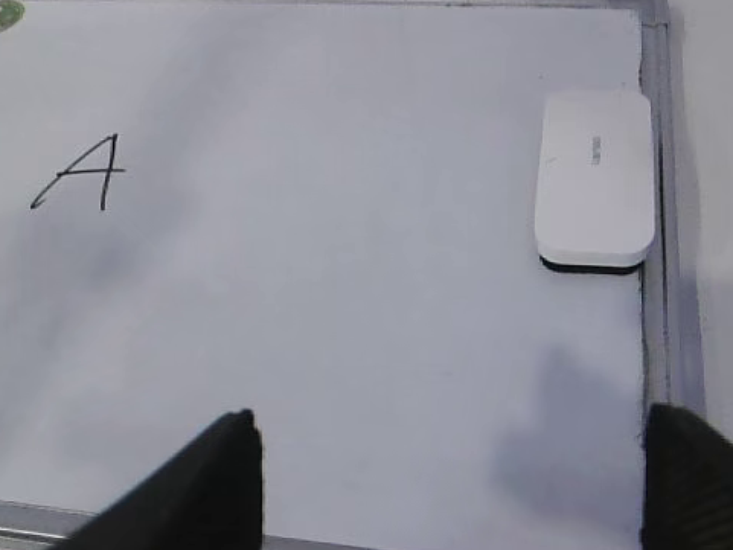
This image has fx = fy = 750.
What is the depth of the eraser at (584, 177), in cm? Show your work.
Actual size ≈ 6.3 cm
Opposite edges: (538, 177), (654, 177)
Size in pixels = 654 - 538 = 116 px
Distance from the camera = focal length × actual size / size in pixels = 750 × 6.3 / 116 = 40.7 cm
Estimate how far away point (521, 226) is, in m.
0.427
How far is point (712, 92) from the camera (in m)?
0.500
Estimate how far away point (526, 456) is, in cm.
34.0
